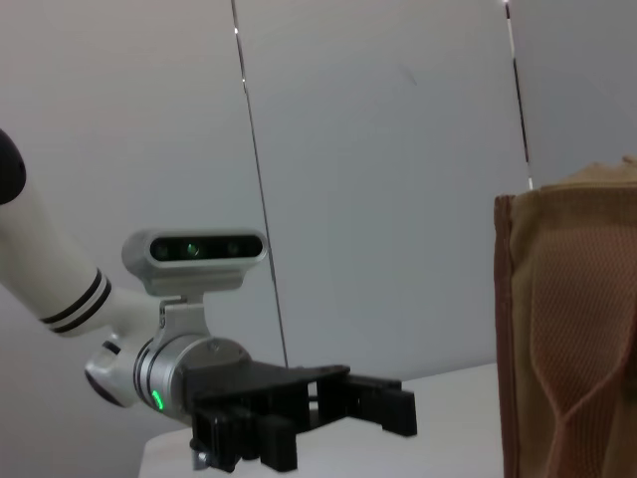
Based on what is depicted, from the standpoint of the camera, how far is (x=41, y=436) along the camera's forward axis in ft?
2.466

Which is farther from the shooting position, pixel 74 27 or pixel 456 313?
pixel 456 313

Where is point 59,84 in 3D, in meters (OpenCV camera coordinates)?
(-0.333, -0.196, 0.762)

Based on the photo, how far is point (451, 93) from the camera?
87.6cm

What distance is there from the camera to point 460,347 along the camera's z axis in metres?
0.883

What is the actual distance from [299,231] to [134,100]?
27.3 centimetres

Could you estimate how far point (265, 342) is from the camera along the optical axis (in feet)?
2.687

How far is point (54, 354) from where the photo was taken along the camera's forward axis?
2.475ft

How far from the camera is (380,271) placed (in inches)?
33.60

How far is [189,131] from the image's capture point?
0.798m

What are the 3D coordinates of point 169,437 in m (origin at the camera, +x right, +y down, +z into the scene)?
(-0.198, 0.251, 0.774)

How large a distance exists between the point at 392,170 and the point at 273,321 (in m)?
0.270

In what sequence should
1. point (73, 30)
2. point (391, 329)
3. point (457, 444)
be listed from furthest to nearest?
point (391, 329), point (73, 30), point (457, 444)

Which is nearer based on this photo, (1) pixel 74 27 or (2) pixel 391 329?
(1) pixel 74 27

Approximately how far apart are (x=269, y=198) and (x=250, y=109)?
0.404 ft

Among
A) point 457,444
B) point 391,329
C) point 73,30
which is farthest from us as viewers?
point 391,329

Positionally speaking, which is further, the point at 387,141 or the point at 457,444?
the point at 387,141

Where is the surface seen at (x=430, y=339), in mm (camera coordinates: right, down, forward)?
(152, 143, 871)

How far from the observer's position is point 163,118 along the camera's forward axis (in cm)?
79.1

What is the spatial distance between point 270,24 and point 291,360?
45.9 cm

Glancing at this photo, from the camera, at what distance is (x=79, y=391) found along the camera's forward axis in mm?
760

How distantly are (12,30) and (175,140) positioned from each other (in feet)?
0.762

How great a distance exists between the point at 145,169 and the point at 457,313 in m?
0.479
